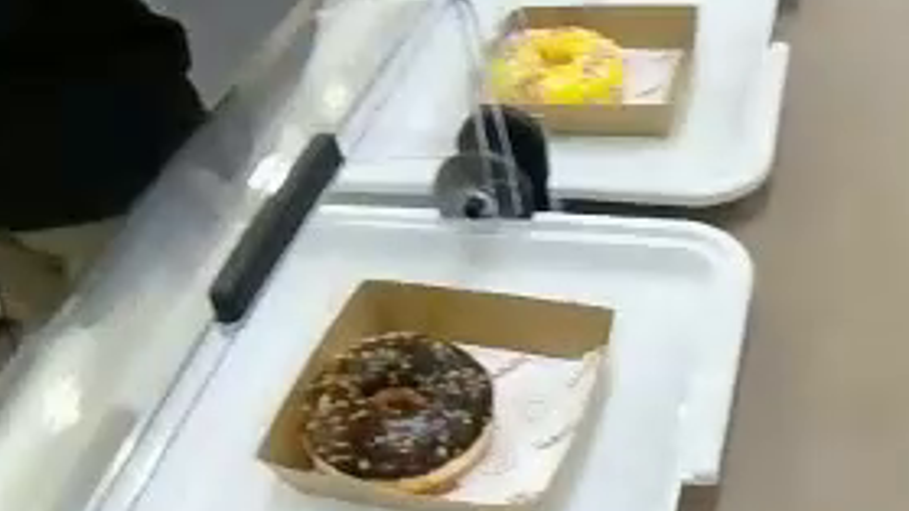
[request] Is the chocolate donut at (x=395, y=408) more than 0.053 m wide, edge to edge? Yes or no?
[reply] yes
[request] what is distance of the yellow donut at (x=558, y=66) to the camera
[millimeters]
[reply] approximately 776 mm
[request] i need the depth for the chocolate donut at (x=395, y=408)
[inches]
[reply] approximately 22 in
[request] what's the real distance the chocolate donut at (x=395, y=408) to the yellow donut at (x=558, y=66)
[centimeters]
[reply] approximately 31 cm
